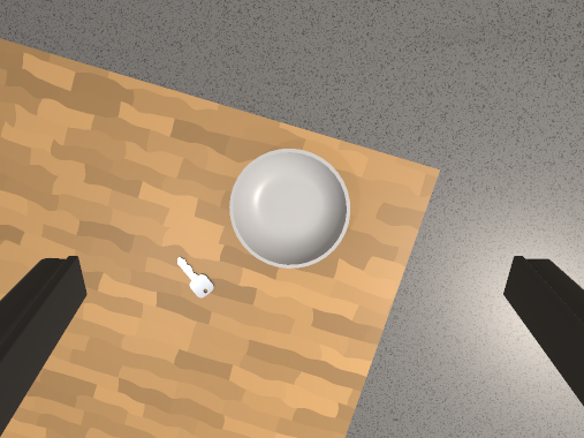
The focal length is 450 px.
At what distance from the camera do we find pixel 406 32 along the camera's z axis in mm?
352

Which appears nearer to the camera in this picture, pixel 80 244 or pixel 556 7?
pixel 556 7

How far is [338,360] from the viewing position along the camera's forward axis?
404 millimetres

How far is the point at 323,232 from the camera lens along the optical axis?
1.235 ft

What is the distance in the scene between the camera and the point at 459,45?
0.351 m

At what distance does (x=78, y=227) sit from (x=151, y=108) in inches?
5.04

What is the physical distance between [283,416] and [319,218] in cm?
19.0

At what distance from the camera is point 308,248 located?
37.7 cm

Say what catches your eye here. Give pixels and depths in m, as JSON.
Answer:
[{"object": "key", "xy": [197, 280], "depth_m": 0.398}, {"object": "bowl", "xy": [289, 208], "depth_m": 0.379}]

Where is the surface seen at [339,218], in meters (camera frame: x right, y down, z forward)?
(0.039, -0.001, 0.367)

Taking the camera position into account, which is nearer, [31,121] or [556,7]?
[556,7]

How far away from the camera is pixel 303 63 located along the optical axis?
0.362 m

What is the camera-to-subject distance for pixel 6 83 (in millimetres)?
383

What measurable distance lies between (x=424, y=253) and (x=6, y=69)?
39.6 cm

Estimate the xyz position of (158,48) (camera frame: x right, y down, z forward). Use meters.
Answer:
(-0.113, -0.143, 0.369)

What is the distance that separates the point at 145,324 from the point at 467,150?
0.322 metres

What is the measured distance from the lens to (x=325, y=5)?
353mm
